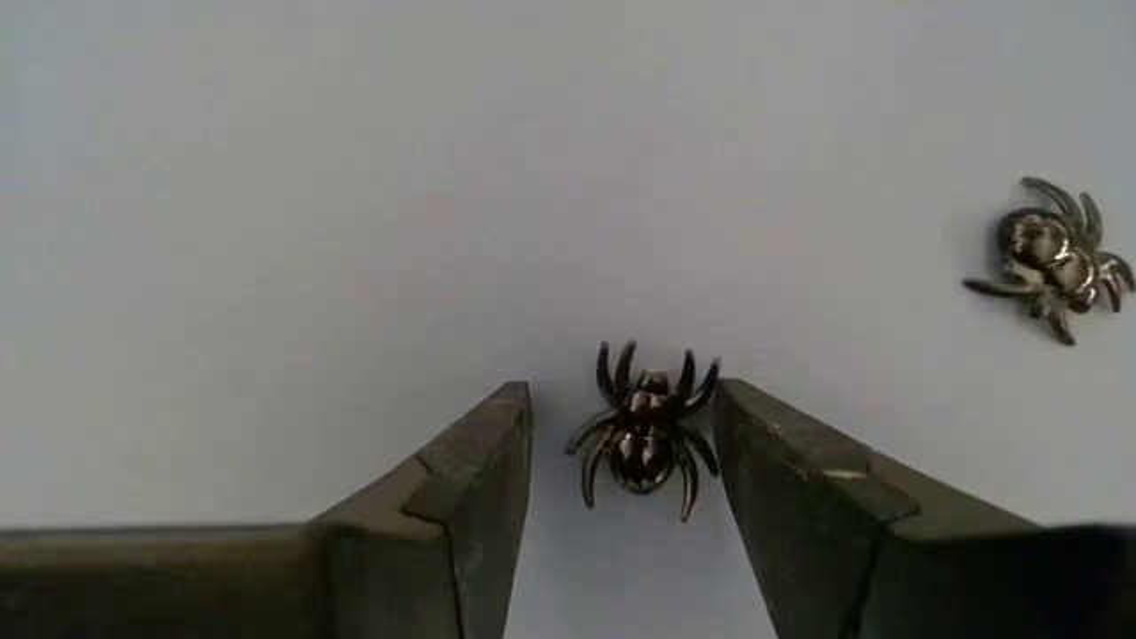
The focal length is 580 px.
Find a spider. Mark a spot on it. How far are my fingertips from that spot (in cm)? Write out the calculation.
Where the fingertips would meet: at (623, 417), depth ≈ 10.9 cm
Spider: at (1058, 272), depth ≈ 10.8 cm
Forward = object depth − fingertip depth = 10.8 − 10.9 = -0.1 cm
Right of the fingertips ≈ 8.2 cm
Down from the fingertips ≈ -2.7 cm
Total distance = √(forward² + right² + down²) = √((-0.1)² + 8.2² + (-2.7)²) = 8.6 cm
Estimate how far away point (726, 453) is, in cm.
10.1
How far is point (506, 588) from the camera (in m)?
0.085
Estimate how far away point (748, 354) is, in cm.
11.0
